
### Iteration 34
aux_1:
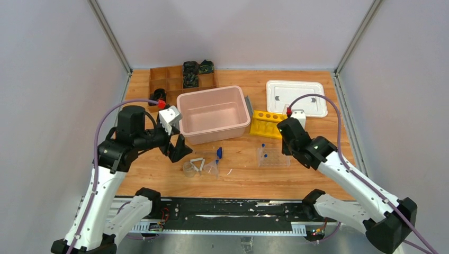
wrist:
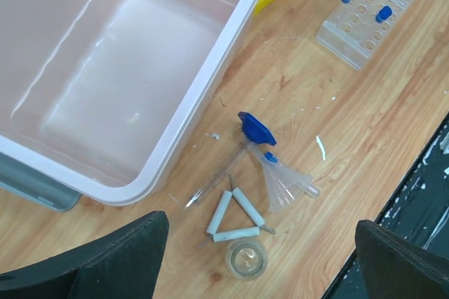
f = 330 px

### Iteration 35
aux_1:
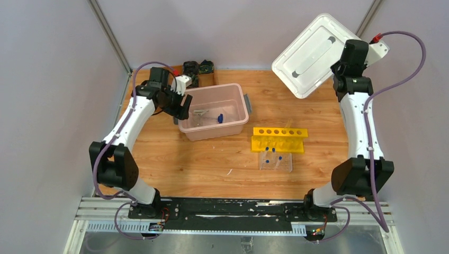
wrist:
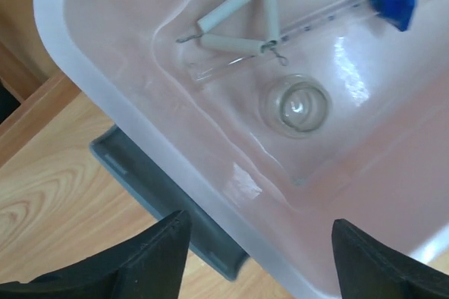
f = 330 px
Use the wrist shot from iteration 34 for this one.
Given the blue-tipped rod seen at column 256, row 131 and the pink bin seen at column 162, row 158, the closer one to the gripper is the pink bin.
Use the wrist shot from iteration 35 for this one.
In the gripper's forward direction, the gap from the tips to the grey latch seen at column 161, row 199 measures 1.6cm.
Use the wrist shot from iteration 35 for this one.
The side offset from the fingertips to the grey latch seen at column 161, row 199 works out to 5.0cm left.
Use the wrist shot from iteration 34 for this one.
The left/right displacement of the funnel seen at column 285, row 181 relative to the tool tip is 2.8cm right.
